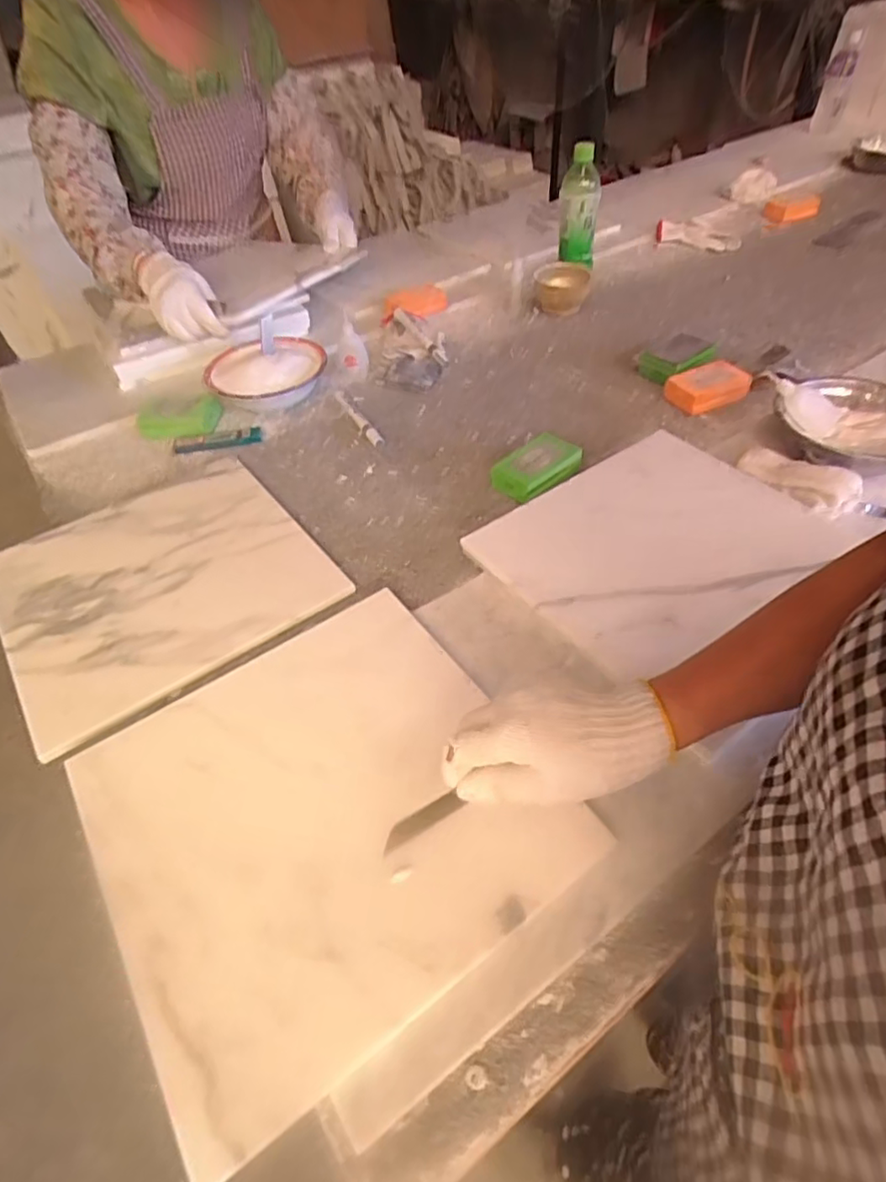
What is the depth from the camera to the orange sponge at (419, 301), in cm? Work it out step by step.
Opposite edges: (383, 311), (446, 297)
Real size parallel to the image plane ≈ 10.8 cm
Size in the image = sqrt((446 - 383)^2 + (311 - 297)^2) = 65 px
Focal length ≈ 610 px
Depth = focal length * real size / size in the image = 610 * 10.8 / 65 = 101.4 cm
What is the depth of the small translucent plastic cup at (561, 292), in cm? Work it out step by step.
Opposite edges: (532, 287), (590, 287)
Real size parallel to the image plane ≈ 9.7 cm
Size in the image = 590 - 532 = 58 px
Depth = focal length * real size / size in the image = 610 * 9.7 / 58 = 102.0 cm
